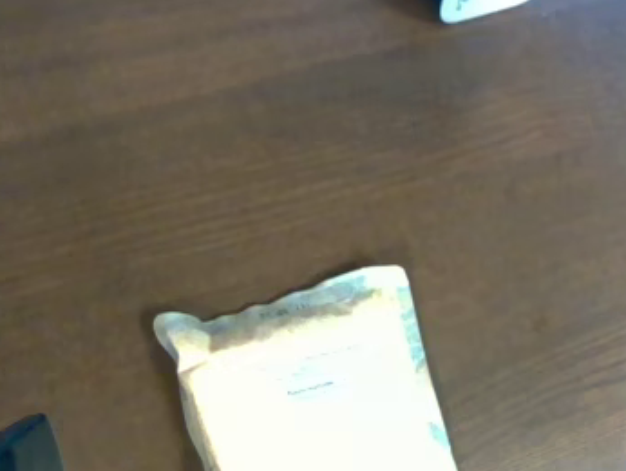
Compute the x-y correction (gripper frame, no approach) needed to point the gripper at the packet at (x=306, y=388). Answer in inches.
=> Left: 1.0 in, then down: 5.8 in
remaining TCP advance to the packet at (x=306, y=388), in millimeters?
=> 186 mm
